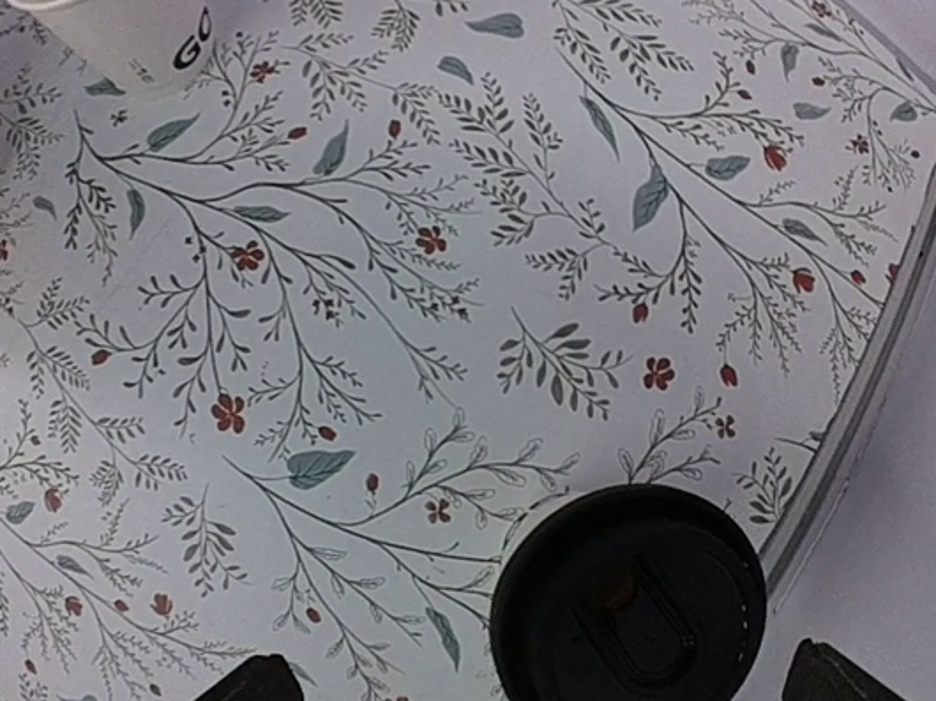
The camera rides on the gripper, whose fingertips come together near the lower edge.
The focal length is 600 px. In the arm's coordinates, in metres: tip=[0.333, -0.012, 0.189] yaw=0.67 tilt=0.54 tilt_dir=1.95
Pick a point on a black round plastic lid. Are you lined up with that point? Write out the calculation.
Black round plastic lid: pixel (631, 599)
Where the gripper would land: (495, 586)
Offset right in the image: about 0.038 m
Offset up in the image: about -0.004 m
Image right, in the arm's axes = (cos(yaw), sin(yaw)) = (cos(0.67), sin(0.67)) = (0.784, 0.621)
Image up, in the arm's axes = (-sin(yaw), cos(yaw)) = (-0.621, 0.784)
Move = offset right * image right + offset up * image up = 0.038 * (0.784, 0.621) + (-0.004) * (-0.621, 0.784) = (0.032, 0.020) m
Target = tip + move = (0.333, -0.012) + (0.032, 0.020) = (0.365, 0.008) m
Length of the move = sqrt(0.032^2 + 0.020^2) = 0.038 m
Lined up (within 0.02 m)? 0.038 >= 0.02, so no
